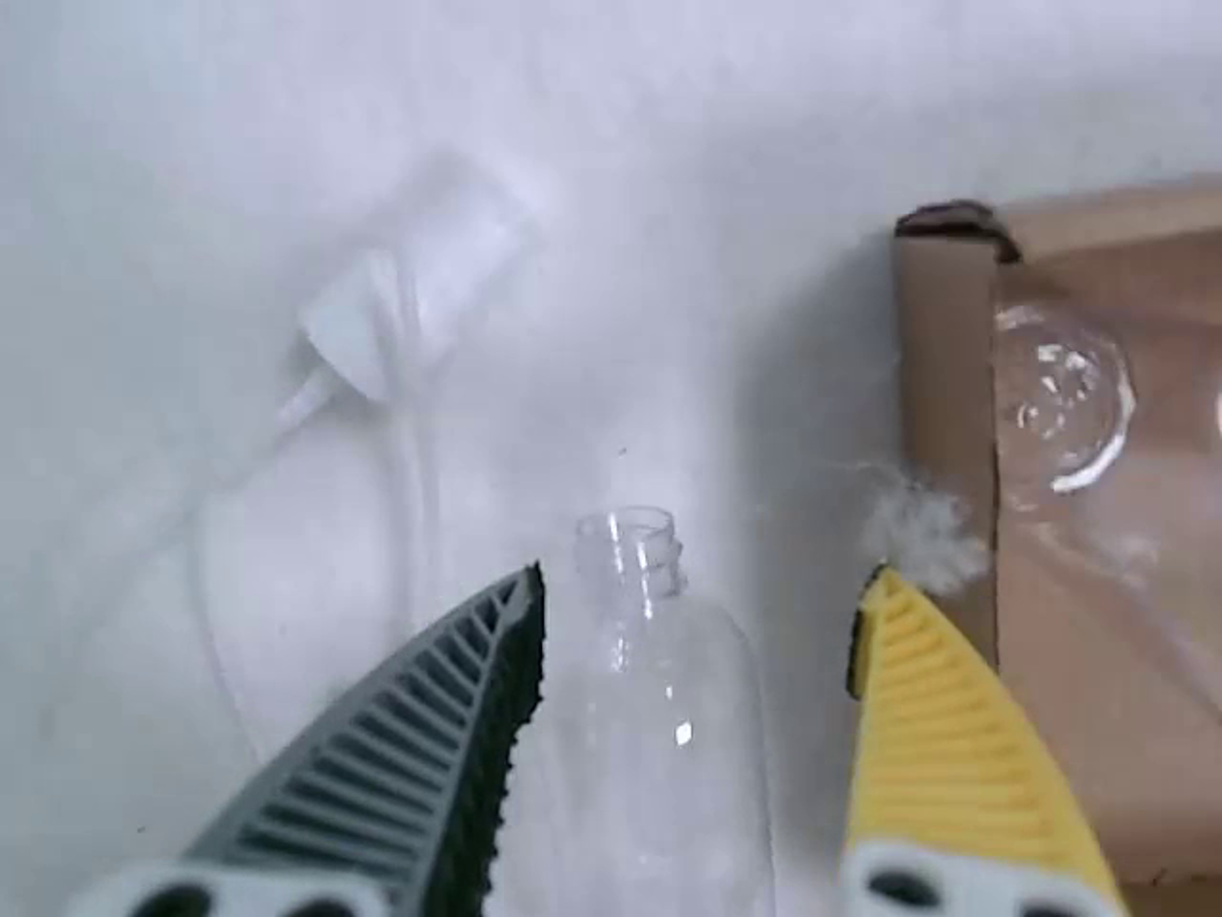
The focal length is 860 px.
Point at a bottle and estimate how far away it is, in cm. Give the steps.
Location: (659, 782)
Edges: (557, 722), (759, 708)
Apparent span = √((759 − 557)² + (722 − 708)²) = 202 px
Real span ≈ 4.3 cm
Distance = focal length × real span ÷ apparent span = 860 × 4.3 ÷ 202 = 18.3 cm
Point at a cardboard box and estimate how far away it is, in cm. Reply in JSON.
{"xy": [1121, 258], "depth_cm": 16.1}
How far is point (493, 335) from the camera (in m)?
0.17
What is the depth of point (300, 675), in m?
0.18
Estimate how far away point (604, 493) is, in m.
0.17
